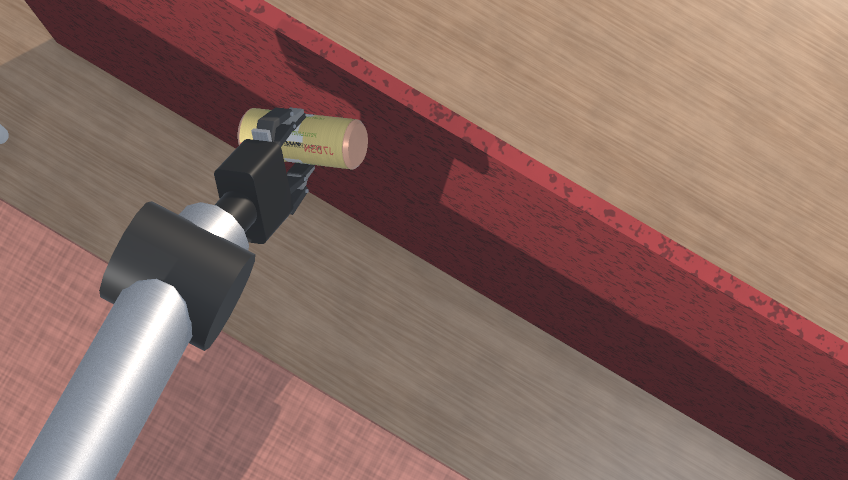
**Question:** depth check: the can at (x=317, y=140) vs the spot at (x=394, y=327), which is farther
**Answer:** Of the can at (x=317, y=140) and the spot at (x=394, y=327), the one with the larger depth is the spot at (x=394, y=327).

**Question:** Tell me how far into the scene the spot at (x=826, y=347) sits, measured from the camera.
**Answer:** The picture puts the spot at (x=826, y=347) at a depth of 2.02m.

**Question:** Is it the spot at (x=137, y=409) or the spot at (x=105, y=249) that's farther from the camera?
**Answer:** Checking the spot at (x=137, y=409) against the spot at (x=105, y=249), the farther from the camera turns out to be the spot at (x=105, y=249).

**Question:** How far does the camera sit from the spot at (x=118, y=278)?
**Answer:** In this image, the depth of the spot at (x=118, y=278) is roughly 1.91m.

